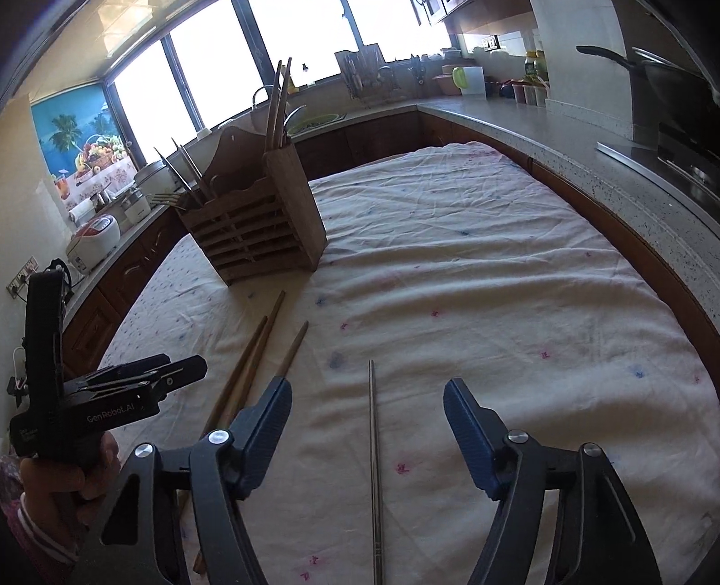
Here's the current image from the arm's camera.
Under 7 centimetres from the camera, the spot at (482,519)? nope
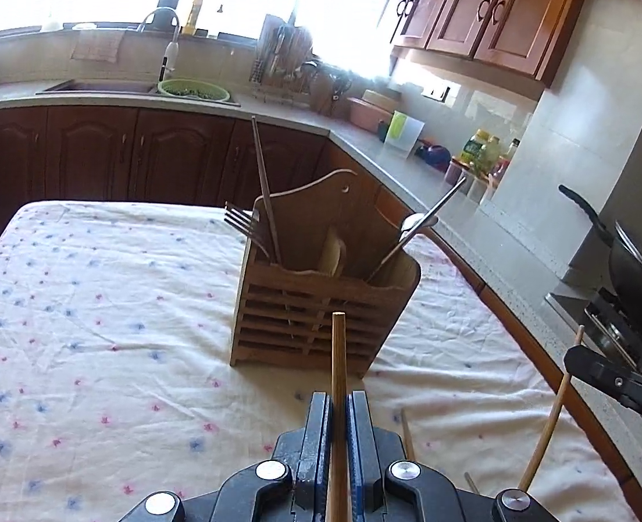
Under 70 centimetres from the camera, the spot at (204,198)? nope
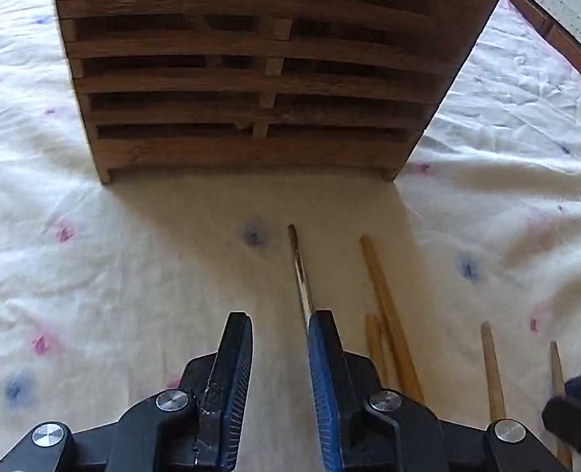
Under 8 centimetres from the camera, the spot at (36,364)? nope
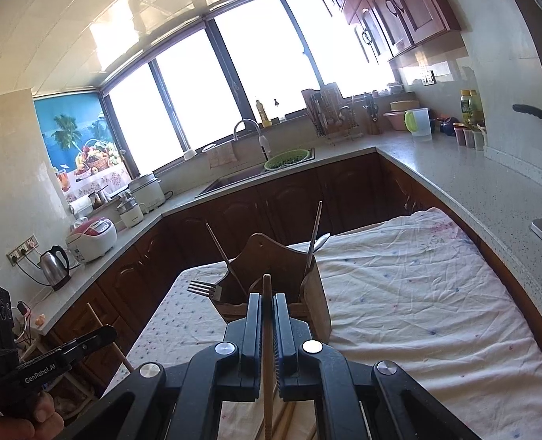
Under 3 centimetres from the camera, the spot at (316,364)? nope
